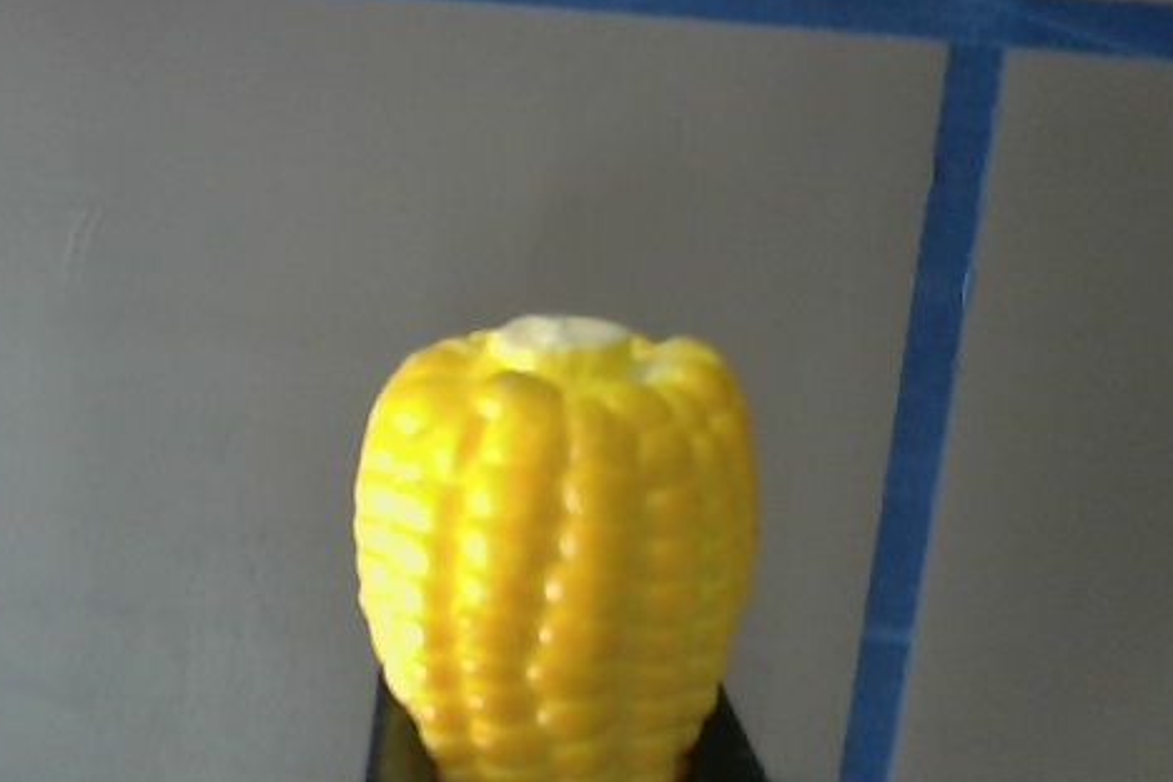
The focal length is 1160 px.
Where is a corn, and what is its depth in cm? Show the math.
Position in the image: (560, 525)
Edge pixels: (364, 616), (735, 616)
Size in the image = 735 - 364 = 371 px
Physical size ~ 4.2 cm
Distance = focal length * physical size / size in the image = 1160 * 4.2 / 371 = 13.1 cm
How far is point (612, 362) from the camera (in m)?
0.13
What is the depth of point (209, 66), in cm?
20.6
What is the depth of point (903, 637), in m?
0.22
